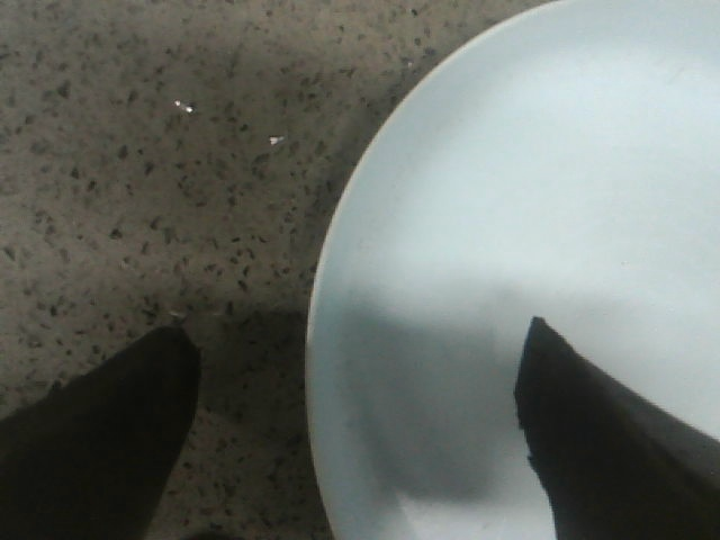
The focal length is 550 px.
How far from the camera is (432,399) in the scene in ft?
0.479

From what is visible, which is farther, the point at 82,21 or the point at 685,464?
the point at 82,21

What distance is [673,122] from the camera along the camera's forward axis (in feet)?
0.530

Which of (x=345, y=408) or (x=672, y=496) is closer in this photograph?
(x=672, y=496)

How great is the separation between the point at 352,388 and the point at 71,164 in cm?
9.0

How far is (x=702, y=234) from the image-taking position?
16.5cm

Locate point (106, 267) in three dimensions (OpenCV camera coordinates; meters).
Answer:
(-0.063, 0.005, 0.137)

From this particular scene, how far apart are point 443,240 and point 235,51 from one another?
0.075 meters

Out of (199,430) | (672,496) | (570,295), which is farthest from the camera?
(570,295)

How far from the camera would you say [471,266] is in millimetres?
152

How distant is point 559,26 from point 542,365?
89mm

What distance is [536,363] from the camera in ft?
0.355

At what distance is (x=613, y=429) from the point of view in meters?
0.081

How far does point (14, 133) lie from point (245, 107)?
57mm

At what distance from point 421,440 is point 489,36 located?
104 mm

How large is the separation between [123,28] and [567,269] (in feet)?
0.447

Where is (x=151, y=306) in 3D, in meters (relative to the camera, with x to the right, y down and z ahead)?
(-0.052, 0.015, 0.138)

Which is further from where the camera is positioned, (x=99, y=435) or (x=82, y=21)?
(x=82, y=21)

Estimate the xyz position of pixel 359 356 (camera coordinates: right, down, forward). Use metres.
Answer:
(0.000, 0.028, 0.139)

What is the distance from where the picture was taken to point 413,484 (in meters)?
0.142

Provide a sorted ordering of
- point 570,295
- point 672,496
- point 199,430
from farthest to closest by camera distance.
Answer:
point 570,295 > point 199,430 > point 672,496

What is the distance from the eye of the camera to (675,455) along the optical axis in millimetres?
70

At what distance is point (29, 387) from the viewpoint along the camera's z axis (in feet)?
0.429
